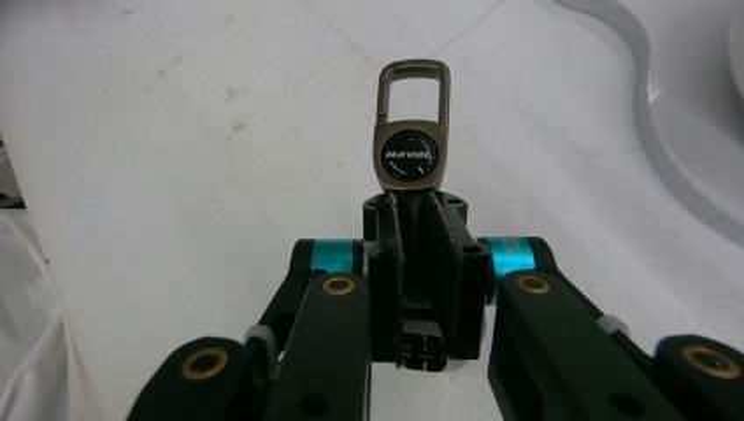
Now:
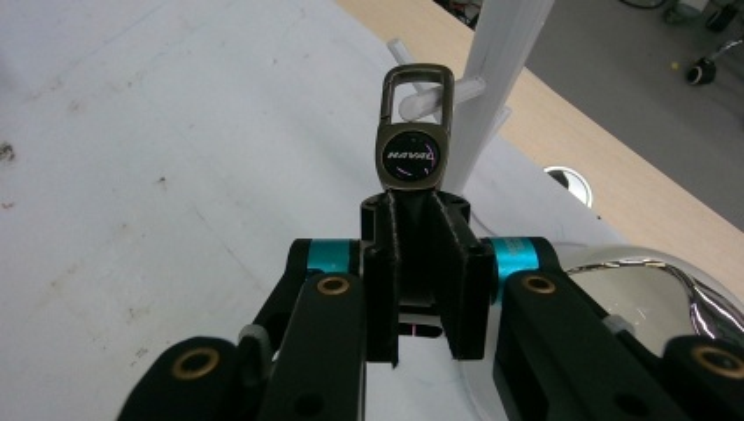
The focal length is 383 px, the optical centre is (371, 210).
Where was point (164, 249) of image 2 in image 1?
[267, 33]
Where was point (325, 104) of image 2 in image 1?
out of view
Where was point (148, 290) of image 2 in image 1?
[249, 70]
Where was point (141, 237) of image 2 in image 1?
[245, 26]
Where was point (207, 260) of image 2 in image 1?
[313, 38]
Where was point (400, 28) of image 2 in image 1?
out of view
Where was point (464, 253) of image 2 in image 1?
on the gripper
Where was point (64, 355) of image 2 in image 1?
[164, 132]
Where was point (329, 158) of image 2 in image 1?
out of view
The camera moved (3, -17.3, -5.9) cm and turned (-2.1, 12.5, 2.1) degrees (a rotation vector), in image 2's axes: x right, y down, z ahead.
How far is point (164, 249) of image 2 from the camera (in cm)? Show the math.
In image 1: (267, 33)
Lens distortion: small
With the camera's turn undone = (267, 33) rotated by (2.1, -12.5, -2.1) degrees = (159, 4)
Disparity in y = 4 - 249 = -245 px
Pixels from centre = 4 - 210 = -206 px
Depth = (focal length × move down - pixels from centre × move ahead) / disparity = (383 × (-17.3) - (-206) × (-5.9)) / (-245) = (-6625.9 - 1215.4) / (-245) = -7841.3 / (-245) = 32.0 cm
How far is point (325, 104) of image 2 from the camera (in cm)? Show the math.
In image 1: out of view, so can't triangulate
Depth by eye ≈ 35.5 cm
